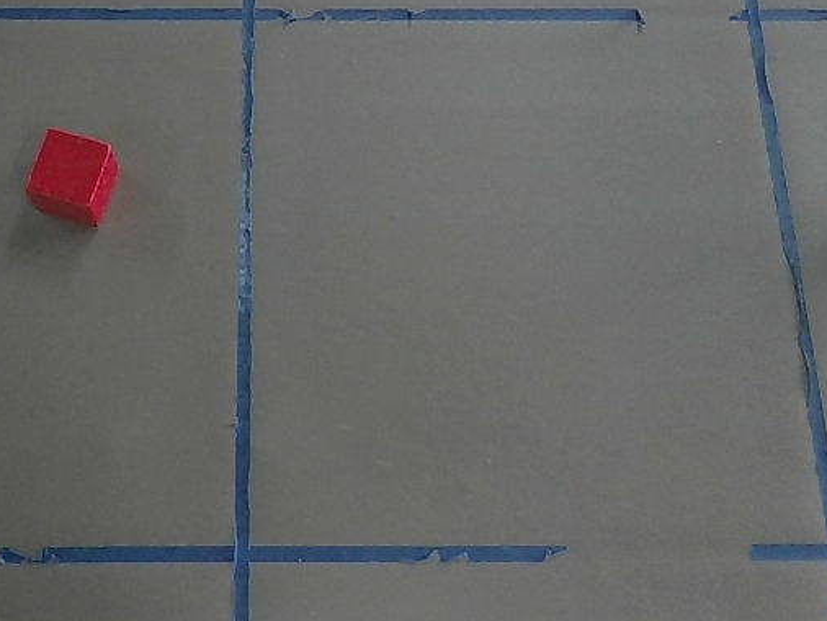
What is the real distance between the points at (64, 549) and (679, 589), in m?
0.406
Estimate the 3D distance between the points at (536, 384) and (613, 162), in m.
0.180
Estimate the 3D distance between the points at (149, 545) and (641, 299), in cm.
38.4
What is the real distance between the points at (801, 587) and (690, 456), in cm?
10.5
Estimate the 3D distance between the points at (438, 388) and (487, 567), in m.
0.121
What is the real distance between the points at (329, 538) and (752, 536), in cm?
28.2
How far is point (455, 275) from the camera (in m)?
0.825
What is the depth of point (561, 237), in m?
0.833
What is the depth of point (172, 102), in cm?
87.0
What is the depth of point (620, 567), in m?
0.757
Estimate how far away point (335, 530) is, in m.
0.762
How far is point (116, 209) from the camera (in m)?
0.840
